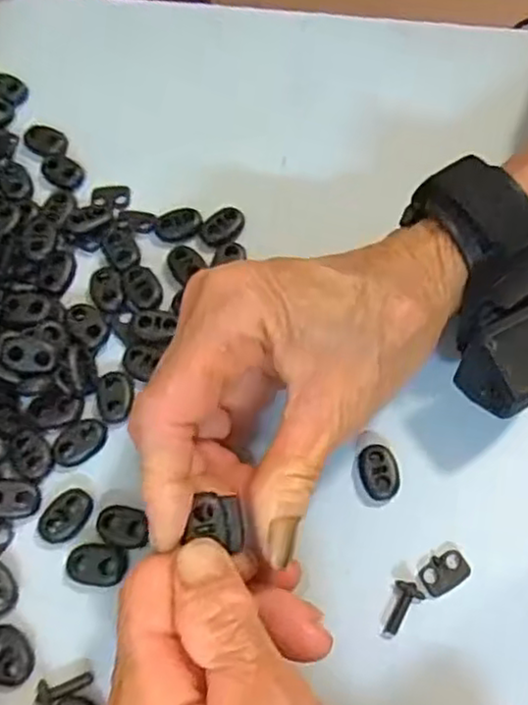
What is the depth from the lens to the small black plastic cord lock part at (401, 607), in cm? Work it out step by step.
Edge pixels: (406, 580), (391, 638)
Real size across the line of sight ≈ 2.2 cm
Apparent size = √((406 - 391)² + (638 - 580)²) = 60 px
Focal length ≈ 690 px
Depth = focal length × real size / apparent size = 690 × 2.2 / 60 = 25.3 cm
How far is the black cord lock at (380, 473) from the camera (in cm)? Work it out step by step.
Edge pixels: (378, 443), (378, 503)
Real size across the line of sight ≈ 2.3 cm
Apparent size = 503 - 443 = 60 px
Depth = focal length × real size / apparent size = 690 × 2.3 / 60 = 26.4 cm
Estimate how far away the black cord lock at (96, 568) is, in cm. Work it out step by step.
Edge pixels: (65, 565), (128, 565)
Real size across the line of sight ≈ 2.3 cm
Apparent size = 128 - 65 = 63 px
Depth = focal length × real size / apparent size = 690 × 2.3 / 63 = 25.2 cm
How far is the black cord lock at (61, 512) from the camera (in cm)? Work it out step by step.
Edge pixels: (85, 491), (45, 542)
Real size across the line of sight ≈ 2.4 cm
Apparent size = √((85 - 45)² + (542 - 491)²) = 65 px
Depth = focal length × real size / apparent size = 690 × 2.4 / 65 = 25.5 cm
